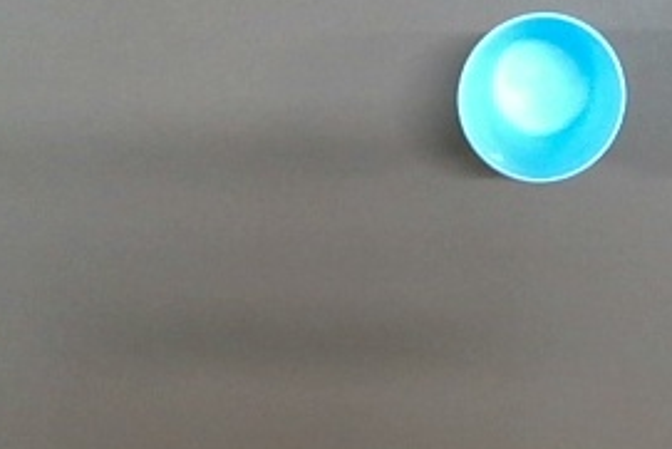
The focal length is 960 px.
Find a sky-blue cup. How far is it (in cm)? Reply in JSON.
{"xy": [544, 78], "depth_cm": 49.5}
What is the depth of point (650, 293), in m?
0.545
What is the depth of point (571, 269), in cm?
54.5
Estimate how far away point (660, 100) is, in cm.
50.9
